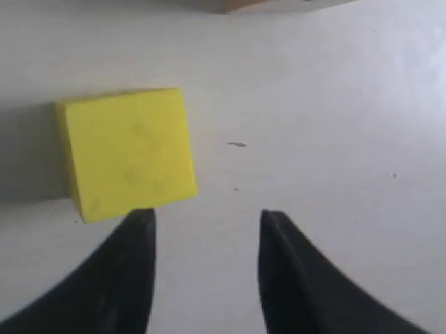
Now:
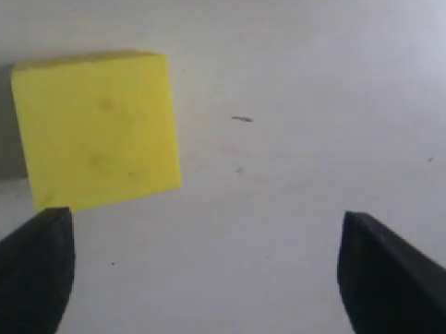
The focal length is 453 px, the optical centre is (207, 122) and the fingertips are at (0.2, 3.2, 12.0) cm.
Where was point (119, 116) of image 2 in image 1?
[149, 138]
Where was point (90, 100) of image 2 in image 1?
[126, 125]
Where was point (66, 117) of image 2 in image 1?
[109, 140]
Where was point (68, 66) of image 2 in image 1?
[109, 99]
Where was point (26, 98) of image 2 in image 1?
[78, 124]
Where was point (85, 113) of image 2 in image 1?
[123, 136]
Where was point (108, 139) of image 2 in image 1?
[141, 157]
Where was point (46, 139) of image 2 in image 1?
[93, 158]
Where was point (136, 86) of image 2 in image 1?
[160, 113]
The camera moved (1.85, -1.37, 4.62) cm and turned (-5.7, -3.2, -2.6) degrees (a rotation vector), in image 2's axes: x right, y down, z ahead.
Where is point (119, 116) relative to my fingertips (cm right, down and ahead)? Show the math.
In image 1: (149, 138)
Lens distortion: small
Corrected for the turn = (149, 138) rotated by (5.7, 3.2, 2.6) degrees = (175, 91)
Shift in x = 175 - 119 = 56 px
Pixels from centre = 175 - 207 = -32 px
Depth = (focal length × move right - pixels from centre × move ahead) / shift = (453 × 1.85 - (-32) × 4.62) / 56 = (838.05 - (-147.84)) / 56 = 985.89 / 56 = 17.6 cm
Right of the camera = (x - centre x) × depth / focal length = (119 - 207) × 17.6 / 453 = -3.4 cm
Down from the camera = (y - centre y) × depth / focal length = (116 - 122) × 17.6 / 453 = -0.2 cm
From the fingertips = (right, down, depth) - fingertips = (-3.4, -0.2, 17.6) - (0.2, 3.2, 12.0) = (-3.6, -3.4, 5.6) cm
Would the fingertips close on that exact spot? no
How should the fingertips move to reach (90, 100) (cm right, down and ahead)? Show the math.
In image 1: (126, 125)
Lens distortion: small
Corrected for the turn = (126, 125) rotated by (5.7, 3.2, 2.6) degrees = (153, 77)
Shift in x = 153 - 90 = 63 px
Pixels from centre = 153 - 207 = -54 px
Depth = (focal length × move right - pixels from centre × move ahead) / shift = (453 × 1.85 - (-54) × 4.62) / 63 = (838.05 - (-249.48)) / 63 = 1087.53 / 63 = 17.3 cm
Right of the camera = (x - centre x) × depth / focal length = (90 - 207) × 17.3 / 453 = -4.5 cm
Down from the camera = (y - centre y) × depth / focal length = (100 - 122) × 17.3 / 453 = -0.8 cm
From the fingertips = (right, down, depth) - fingertips = (-4.5, -0.8, 17.3) - (0.2, 3.2, 12.0) = (-4.7, -4.0, 5.3) cm
Would the fingertips close on that exact spot? no
